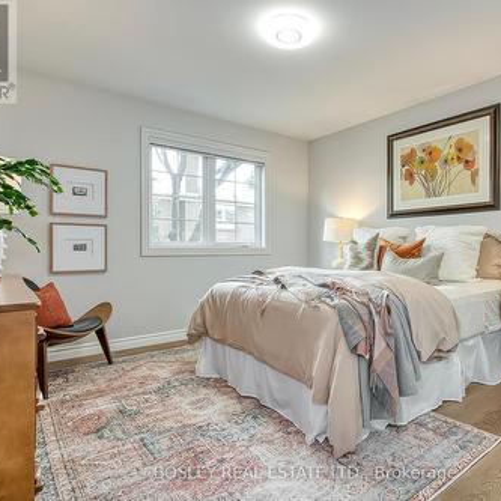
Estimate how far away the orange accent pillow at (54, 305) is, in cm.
272.5
